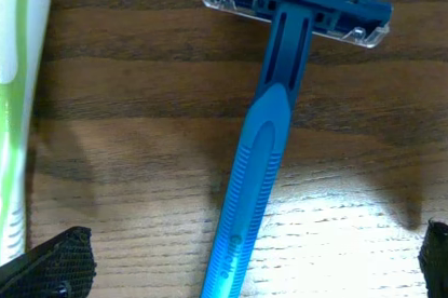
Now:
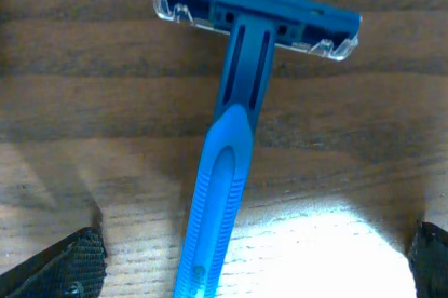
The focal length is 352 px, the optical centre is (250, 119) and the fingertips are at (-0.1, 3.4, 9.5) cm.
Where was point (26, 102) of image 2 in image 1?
[81, 82]
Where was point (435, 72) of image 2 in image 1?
out of view
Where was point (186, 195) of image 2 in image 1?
[222, 172]
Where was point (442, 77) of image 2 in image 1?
out of view
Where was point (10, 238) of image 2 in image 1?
[60, 208]
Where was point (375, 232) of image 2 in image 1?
[398, 213]
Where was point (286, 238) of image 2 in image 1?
[314, 216]
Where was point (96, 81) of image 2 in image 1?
[145, 64]
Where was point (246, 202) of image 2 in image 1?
[279, 179]
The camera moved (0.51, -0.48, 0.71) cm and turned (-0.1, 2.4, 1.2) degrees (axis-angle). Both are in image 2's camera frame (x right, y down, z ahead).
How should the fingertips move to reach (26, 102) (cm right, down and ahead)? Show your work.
In image 1: (81, 82)
Lens distortion: small
Without the rotation = (81, 82) rotated by (0.1, -2.4, -1.2) degrees = (62, 84)
Disparity in x = 62 − 26 = 36 px
Pixels from centre = 62 − 250 = -188 px
Depth = (focal length × move right − pixels from centre × move ahead) ÷ disparity = (352 × 0.51 − (-188) × 0.71) ÷ 36 = (179.52 − (-133.48)) ÷ 36 = 313 ÷ 36 = 8.7 cm
Right of the camera = (x − centre x) × depth ÷ focal length = (26 − 250) × 8.7 ÷ 352 = -5.5 cm
Down from the camera = (y − centre y) × depth ÷ focal length = (102 − 119) × 8.7 ÷ 352 = -0.4 cm
From the fingertips = (right, down, depth) − fingertips = (-5.5, -0.4, 8.7) − (-0.1, 3.4, 9.5) = (-5.4, -3.8, -0.8) cm
Would closing now pinch that exact spot? no
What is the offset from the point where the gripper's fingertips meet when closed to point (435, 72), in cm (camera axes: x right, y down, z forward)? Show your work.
In image 1: out of view, so can't triangulate
Depth ≈ 8.2 cm
Right of the camera = (x − centre x) × depth ÷ focal length = (435 − 250) × 8.2 ÷ 352 = 4.3 cm
Down from the camera = (y − centre y) × depth ÷ focal length = (72 − 119) × 8.2 ÷ 352 = -1.1 cm
From the fingertips = (right, down, depth) − fingertips = (4.3, -1.1, 8.2) − (-0.1, 3.4, 9.5) = (4.4, -4.5, -1.3) cm
Would closing now pinch that exact spot? no
